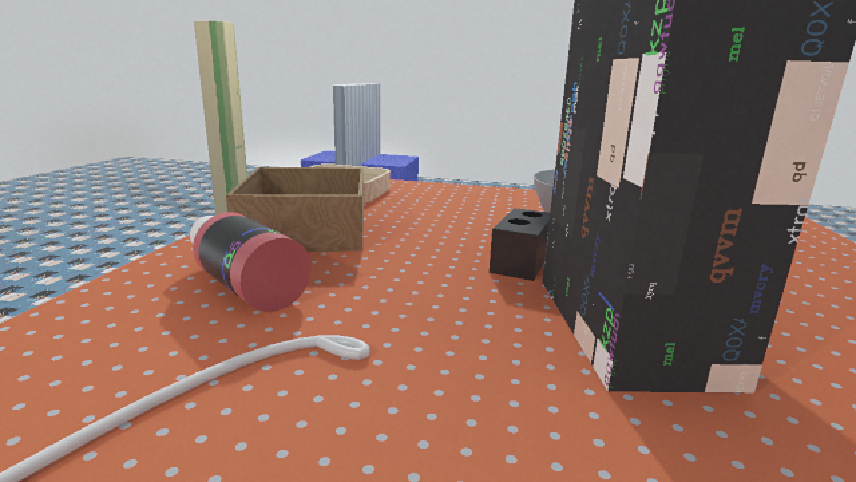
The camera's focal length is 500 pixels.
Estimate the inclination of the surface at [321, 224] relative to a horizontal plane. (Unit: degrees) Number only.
90
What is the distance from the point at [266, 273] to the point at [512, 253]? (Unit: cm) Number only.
19
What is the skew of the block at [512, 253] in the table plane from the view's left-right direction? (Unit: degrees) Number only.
67
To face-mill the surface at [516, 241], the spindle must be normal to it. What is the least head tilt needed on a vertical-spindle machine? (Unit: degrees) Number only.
90
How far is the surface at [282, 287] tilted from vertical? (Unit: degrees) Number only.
0
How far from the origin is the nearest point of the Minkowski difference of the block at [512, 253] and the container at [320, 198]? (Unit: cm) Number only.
12
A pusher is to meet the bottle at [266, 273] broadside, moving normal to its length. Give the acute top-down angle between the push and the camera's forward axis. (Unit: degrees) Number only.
46
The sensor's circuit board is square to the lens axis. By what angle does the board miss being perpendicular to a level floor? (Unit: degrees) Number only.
19
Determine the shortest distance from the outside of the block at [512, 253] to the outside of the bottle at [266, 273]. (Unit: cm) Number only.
14
